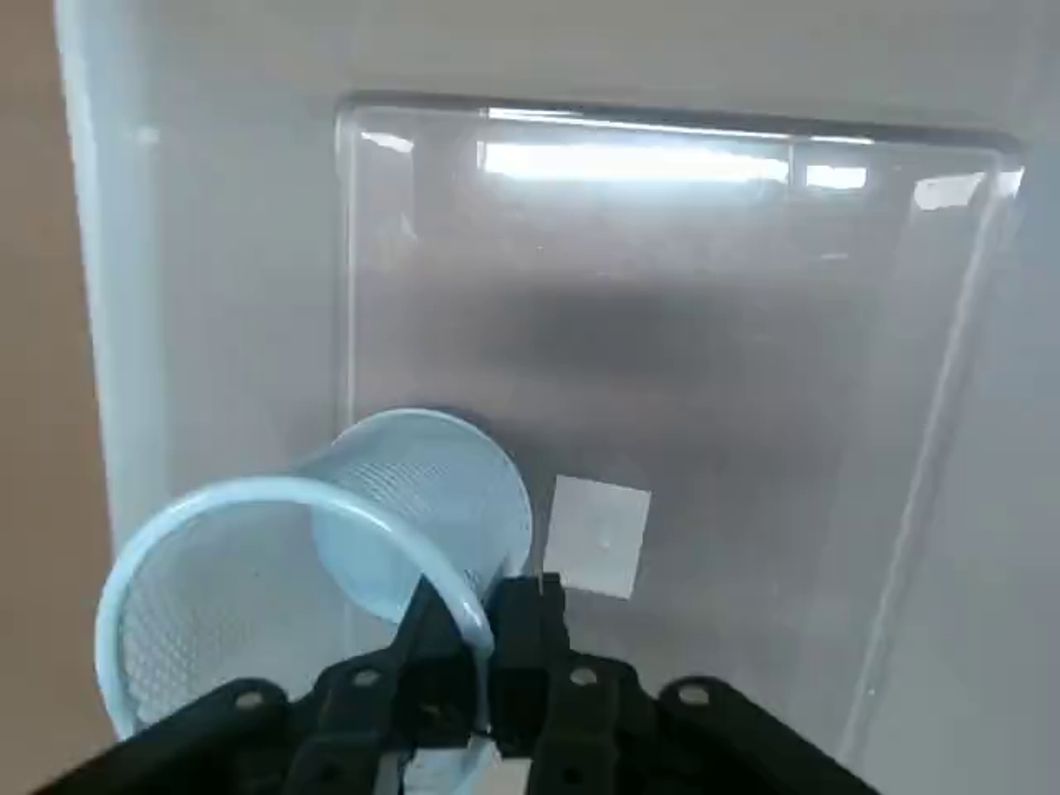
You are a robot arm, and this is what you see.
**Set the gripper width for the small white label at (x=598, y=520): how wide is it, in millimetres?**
about 34 millimetres

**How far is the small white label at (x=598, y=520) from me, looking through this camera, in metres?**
about 0.243 metres

